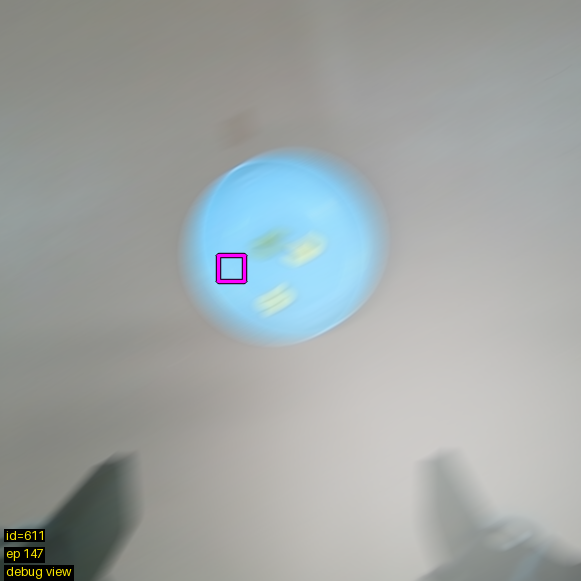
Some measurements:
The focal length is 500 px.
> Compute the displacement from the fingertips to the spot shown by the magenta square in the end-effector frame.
7.9 centimetres left, then 4.1 centimetres up, then 39.0 centimetres forward
